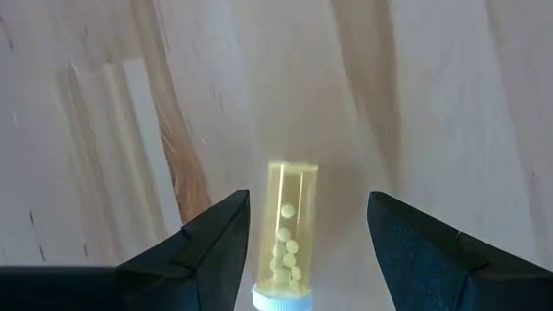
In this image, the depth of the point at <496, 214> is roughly 16 centimeters.
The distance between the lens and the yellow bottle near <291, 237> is 14 centimeters.
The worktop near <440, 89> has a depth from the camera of 16 centimeters.
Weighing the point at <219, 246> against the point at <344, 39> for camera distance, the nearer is the point at <219, 246>.
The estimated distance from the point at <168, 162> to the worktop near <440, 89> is 14 centimeters.
